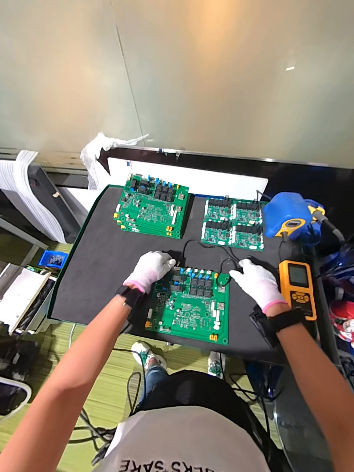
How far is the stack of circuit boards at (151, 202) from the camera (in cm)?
56.2
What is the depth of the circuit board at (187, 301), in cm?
45.5
